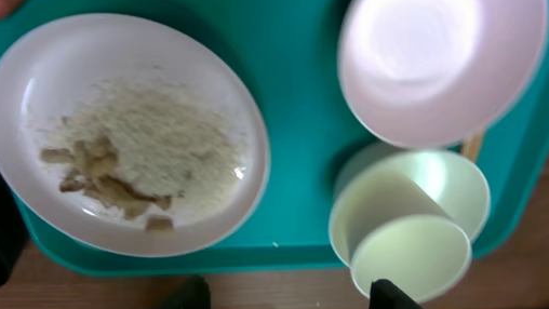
The depth of the surface at [14, 182] is 25.4cm.
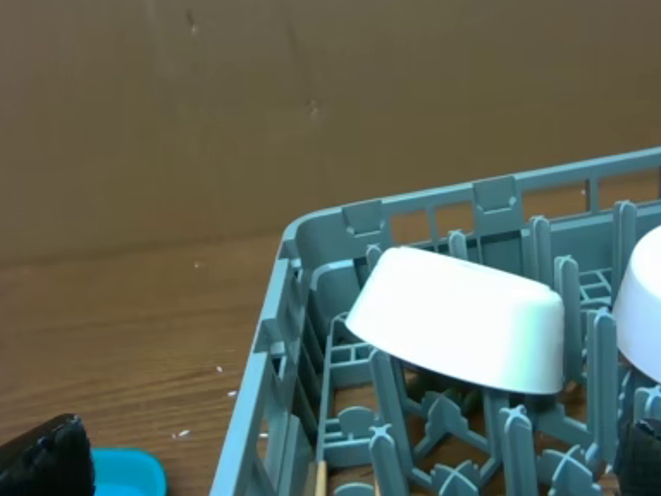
The depth of the surface at [43, 347] is 54.3cm.
